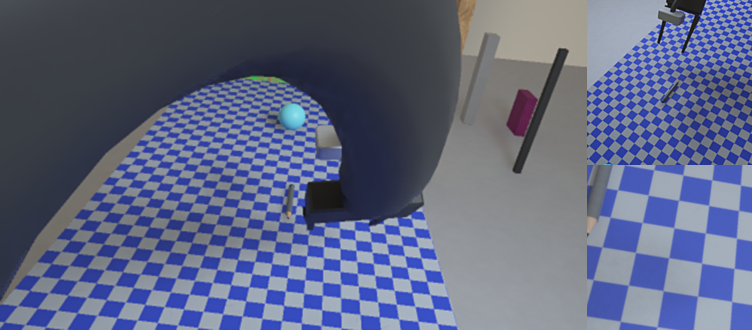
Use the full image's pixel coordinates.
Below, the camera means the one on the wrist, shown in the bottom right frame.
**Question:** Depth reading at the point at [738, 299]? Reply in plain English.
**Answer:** The depth is 16.0 cm.

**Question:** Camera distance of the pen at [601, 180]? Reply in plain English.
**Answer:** About 17.7 cm.

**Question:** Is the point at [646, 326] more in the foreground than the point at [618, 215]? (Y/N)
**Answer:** Y.

